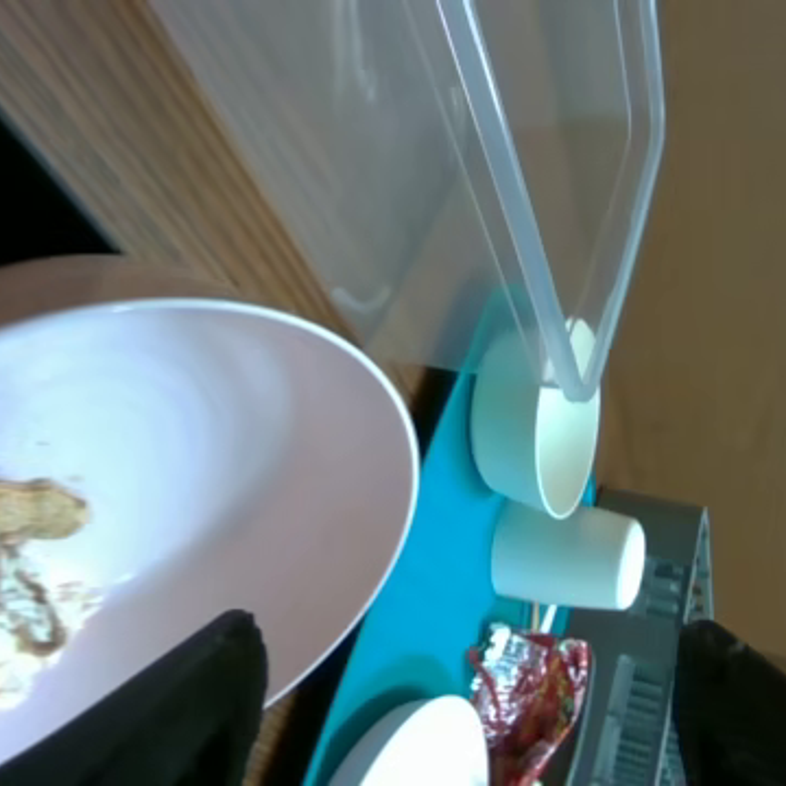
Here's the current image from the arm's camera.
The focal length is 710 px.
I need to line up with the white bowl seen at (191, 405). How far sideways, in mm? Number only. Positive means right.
-73

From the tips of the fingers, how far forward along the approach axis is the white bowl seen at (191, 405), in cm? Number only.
9.4

